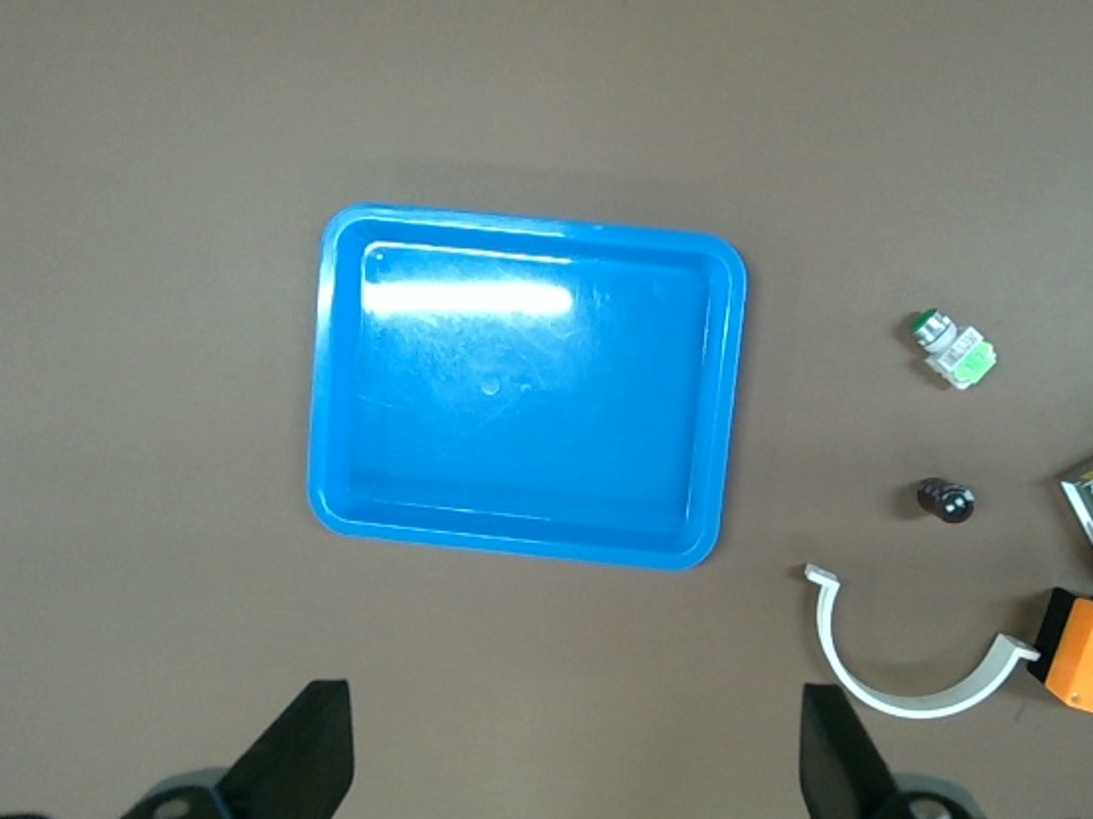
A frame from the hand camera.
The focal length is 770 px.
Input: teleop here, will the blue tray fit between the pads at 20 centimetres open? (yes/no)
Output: No
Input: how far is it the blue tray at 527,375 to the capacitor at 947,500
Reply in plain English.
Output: The blue tray at 527,375 and the capacitor at 947,500 sit about 34.1 centimetres from each other.
